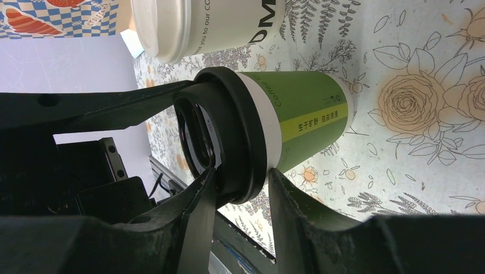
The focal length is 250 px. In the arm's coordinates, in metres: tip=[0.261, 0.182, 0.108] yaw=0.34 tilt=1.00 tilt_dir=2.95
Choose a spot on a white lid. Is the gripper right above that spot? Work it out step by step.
White lid: pixel (160, 15)
Spot straight below the gripper: (345, 129)
Offset right in the image ≈ -0.073 m
Offset up in the image ≈ 0.086 m
Image right, in the arm's axes = (cos(yaw), sin(yaw)) = (cos(0.34), sin(0.34)) = (0.943, 0.333)
Image up, in the arm's axes = (-sin(yaw), cos(yaw)) = (-0.333, 0.943)
Move = offset right * image right + offset up * image up = -0.073 * (0.943, 0.333) + 0.086 * (-0.333, 0.943) = (-0.097, 0.057) m
New position = tip + move = (0.261, 0.182) + (-0.097, 0.057) = (0.164, 0.239) m
Length of the move = sqrt((-0.097)^2 + 0.057^2) = 0.113 m
Lined up (within 0.02 m)? 0.113 >= 0.02, so no
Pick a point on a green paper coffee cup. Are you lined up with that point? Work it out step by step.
Green paper coffee cup: pixel (302, 99)
Spot straight below the gripper: (345, 129)
Offset right in the image ≈ 0.004 m
Offset up in the image ≈ 0.037 m
Image right, in the arm's axes = (cos(yaw), sin(yaw)) = (cos(0.34), sin(0.34)) = (0.943, 0.333)
Image up, in the arm's axes = (-sin(yaw), cos(yaw)) = (-0.333, 0.943)
Move = offset right * image right + offset up * image up = 0.004 * (0.943, 0.333) + 0.037 * (-0.333, 0.943) = (-0.009, 0.036) m
New position = tip + move = (0.261, 0.182) + (-0.009, 0.036) = (0.252, 0.218) m
Length of the move = sqrt((-0.009)^2 + 0.036^2) = 0.037 m
Lined up (within 0.02 m)? 0.037 >= 0.02, so no
